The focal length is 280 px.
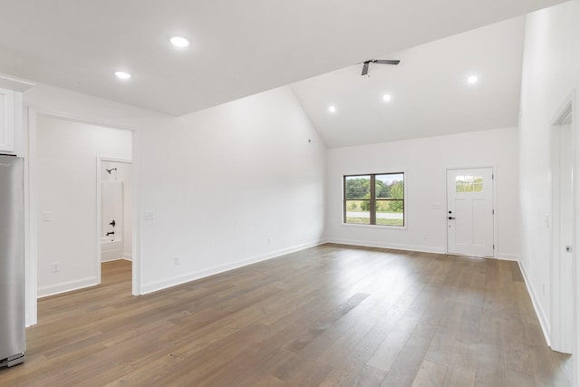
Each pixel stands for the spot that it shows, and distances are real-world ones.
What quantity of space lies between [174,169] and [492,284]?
5276mm

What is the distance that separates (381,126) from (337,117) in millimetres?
1115

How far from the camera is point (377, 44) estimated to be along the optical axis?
239 cm

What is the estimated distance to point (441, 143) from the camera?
682 cm

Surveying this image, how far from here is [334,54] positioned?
2566mm

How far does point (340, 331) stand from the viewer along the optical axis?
2.90m

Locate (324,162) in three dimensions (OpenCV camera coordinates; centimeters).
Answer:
(105, -93, 855)

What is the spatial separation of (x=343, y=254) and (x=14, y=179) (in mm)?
5851

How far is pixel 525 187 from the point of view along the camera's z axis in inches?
182

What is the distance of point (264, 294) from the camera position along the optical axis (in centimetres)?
403

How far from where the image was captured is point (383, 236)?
7.61 metres

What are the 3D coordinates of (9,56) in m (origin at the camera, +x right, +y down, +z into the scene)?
(-2.50, -1.22, 2.53)

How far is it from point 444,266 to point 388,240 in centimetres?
203

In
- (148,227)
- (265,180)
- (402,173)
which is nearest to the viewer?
(148,227)

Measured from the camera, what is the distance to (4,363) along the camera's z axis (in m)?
2.29

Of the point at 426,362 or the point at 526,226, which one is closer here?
the point at 426,362

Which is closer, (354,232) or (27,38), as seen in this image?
(27,38)

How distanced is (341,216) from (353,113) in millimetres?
2939

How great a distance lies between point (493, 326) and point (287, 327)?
2.17 meters

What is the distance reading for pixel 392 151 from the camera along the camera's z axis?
747 centimetres

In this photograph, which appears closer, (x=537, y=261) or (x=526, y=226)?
(x=537, y=261)

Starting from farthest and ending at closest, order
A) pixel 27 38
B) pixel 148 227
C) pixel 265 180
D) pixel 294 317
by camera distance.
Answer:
pixel 265 180
pixel 148 227
pixel 294 317
pixel 27 38

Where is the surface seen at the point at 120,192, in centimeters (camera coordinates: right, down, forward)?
(-398, -2, 668)
